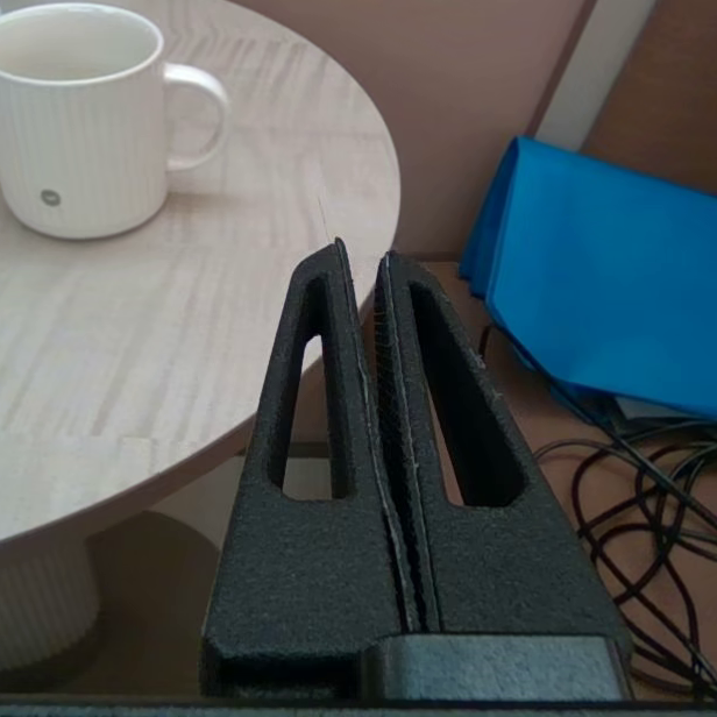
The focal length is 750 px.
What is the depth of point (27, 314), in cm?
36.9
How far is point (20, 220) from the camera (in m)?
0.419
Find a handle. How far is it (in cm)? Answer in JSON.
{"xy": [182, 75], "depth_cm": 39.2}
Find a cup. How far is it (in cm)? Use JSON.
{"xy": [99, 109], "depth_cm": 35.9}
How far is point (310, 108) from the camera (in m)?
0.549
